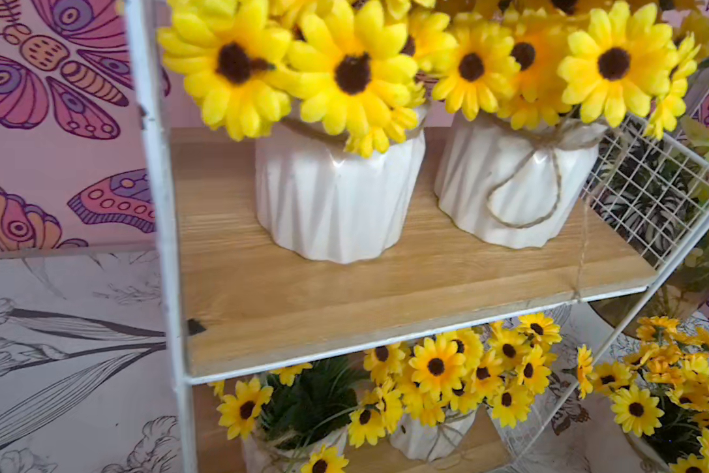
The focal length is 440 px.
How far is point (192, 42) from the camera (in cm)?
12.1
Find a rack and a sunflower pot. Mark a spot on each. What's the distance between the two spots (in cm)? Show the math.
Rack: pixel (235, 312), depth ≈ 20.5 cm
Sunflower pot: pixel (512, 177), depth ≈ 25.0 cm
Gap in the image plane ≈ 15.7 cm
Depth gap = 25.0 - 20.5 = 4.5 cm
Distance = sqrt(gap in the image plane^2 + depth gap^2) = sqrt(15.7^2 + 4.5^2) = 16.3 cm
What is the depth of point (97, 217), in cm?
54.4
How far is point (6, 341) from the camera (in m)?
0.430
